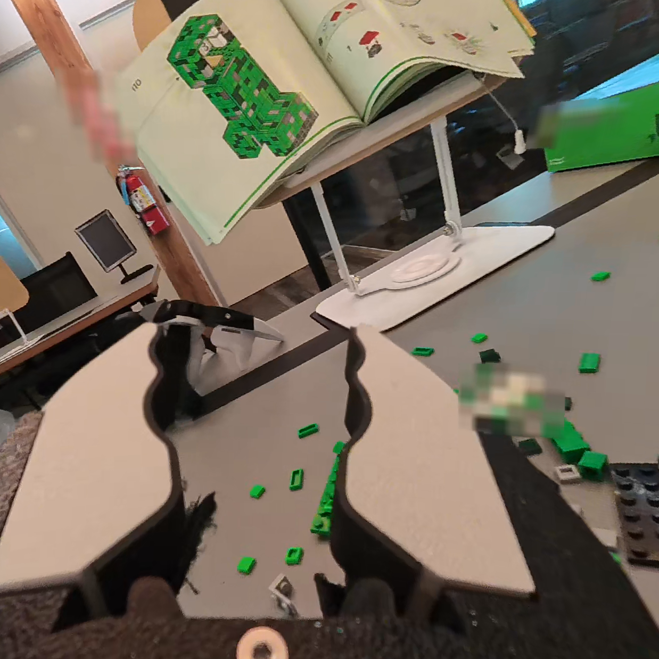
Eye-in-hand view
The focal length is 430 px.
How distant is the white stand seen at column 438, row 272 from the grey table seen at column 535, row 315 in meters? -> about 0.146 m
Compute the norm of the vector from the open instruction booklet seen at column 299, row 68 to the black studded plate seen at column 648, row 516. (Unit: meters) -> about 0.390 m
Tell me the distance from the camera to the white stand seen at column 438, row 272. (Unit: meters) -> about 0.482 m
Guess how far the open instruction booklet seen at column 299, row 68 is from the lens. (Unit: meters) -> about 0.389 m
Which object has the greater depth, the grey table seen at column 535, row 315 or the point at column 577, row 254? -> the point at column 577, row 254
For the point at column 101, row 52 and the point at column 106, row 492, which is farther from the camera? -> the point at column 101, row 52
